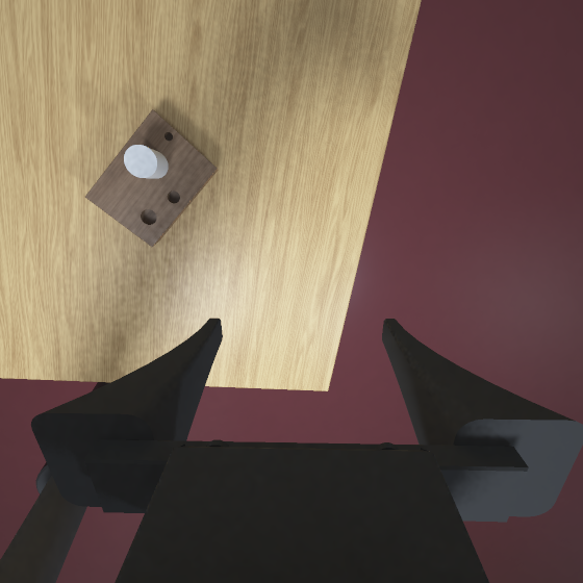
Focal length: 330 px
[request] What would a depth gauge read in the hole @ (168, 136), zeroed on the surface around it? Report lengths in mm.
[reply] About 9 millimetres
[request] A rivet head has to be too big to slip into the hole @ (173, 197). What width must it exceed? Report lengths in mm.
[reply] About 13 millimetres
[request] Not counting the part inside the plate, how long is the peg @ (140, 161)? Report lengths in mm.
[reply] About 56 millimetres
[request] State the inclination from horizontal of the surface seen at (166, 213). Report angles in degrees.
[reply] About 0°
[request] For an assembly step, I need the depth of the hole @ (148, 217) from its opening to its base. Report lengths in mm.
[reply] About 13 millimetres
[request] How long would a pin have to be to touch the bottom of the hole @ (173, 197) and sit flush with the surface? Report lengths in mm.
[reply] About 13 millimetres
